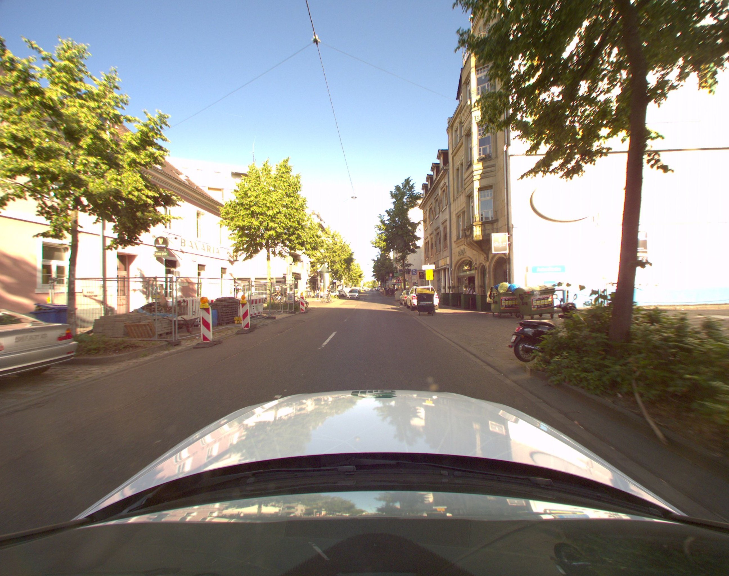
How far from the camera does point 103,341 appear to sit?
695 centimetres

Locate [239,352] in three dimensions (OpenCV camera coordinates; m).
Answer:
(-3.36, 1.68, 7.05)

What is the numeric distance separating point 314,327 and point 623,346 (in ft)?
31.2

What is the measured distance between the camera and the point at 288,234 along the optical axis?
20.6m

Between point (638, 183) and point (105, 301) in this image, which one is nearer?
point (638, 183)

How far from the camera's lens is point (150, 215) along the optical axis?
7.69 metres

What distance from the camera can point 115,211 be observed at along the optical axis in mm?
7671

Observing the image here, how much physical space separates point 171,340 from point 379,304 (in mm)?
20139

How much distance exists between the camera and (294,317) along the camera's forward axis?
16.0 metres

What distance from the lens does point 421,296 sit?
605 inches

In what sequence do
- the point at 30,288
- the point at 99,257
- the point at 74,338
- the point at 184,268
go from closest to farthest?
the point at 74,338 < the point at 30,288 < the point at 99,257 < the point at 184,268

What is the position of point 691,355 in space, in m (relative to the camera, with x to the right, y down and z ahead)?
(3.32, 0.70, 2.81)

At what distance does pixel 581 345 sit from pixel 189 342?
9.77 m

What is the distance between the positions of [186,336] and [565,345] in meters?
9.60

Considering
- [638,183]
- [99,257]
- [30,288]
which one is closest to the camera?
[638,183]

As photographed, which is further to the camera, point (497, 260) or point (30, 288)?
point (497, 260)

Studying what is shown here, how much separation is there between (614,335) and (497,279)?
1341 cm

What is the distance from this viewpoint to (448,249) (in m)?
24.8

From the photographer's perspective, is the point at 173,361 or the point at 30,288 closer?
the point at 173,361

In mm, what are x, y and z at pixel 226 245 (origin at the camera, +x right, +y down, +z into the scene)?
(-12361, -3521, 23514)

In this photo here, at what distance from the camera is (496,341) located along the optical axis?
7.60 m

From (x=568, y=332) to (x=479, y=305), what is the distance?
42.0ft

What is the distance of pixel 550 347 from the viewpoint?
466cm
